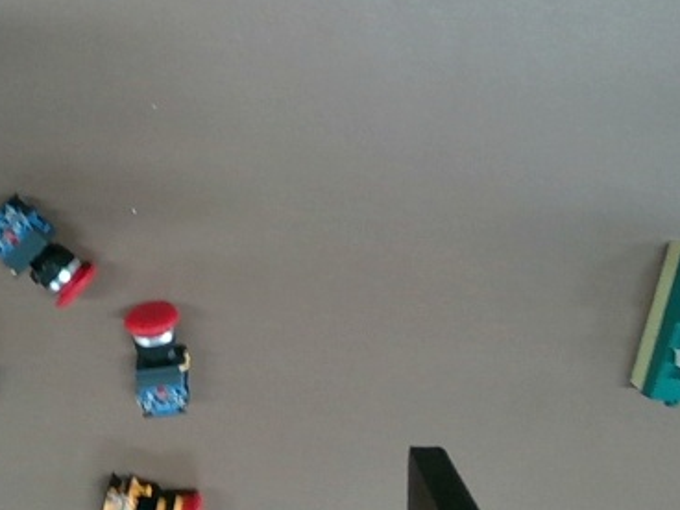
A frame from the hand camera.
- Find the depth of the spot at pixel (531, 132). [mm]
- 517 mm.
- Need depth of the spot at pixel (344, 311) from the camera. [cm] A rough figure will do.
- 54 cm.
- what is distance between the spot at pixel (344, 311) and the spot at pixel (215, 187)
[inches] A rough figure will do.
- 5 in.
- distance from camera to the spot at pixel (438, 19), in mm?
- 477 mm.
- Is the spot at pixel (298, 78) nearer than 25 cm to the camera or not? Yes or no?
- No.
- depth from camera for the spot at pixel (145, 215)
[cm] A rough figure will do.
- 49 cm.
